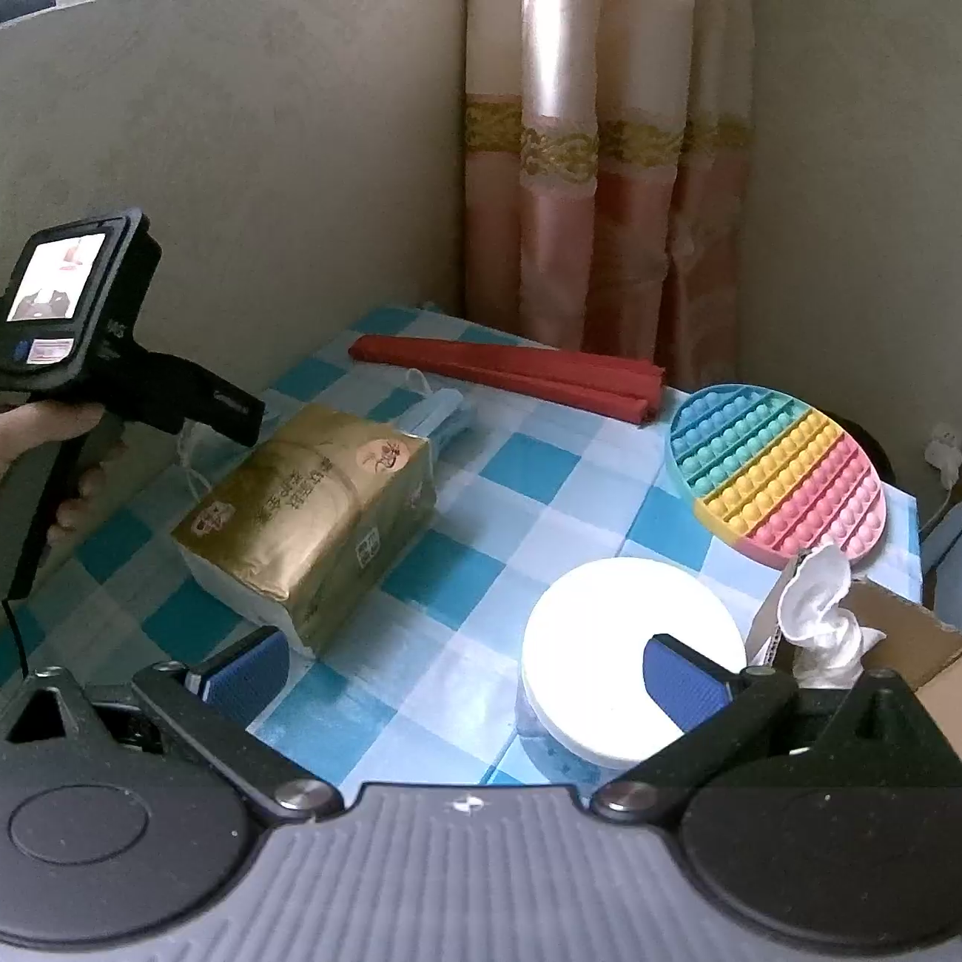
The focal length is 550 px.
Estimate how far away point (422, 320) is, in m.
0.52
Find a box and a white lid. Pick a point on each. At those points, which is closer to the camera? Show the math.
Box: at (291, 539), depth ≈ 26.1 cm
White lid: at (587, 633), depth ≈ 21.6 cm
Depths: 21.6 < 26.1
Answer: white lid
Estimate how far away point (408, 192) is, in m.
0.50
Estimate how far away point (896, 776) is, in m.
0.05
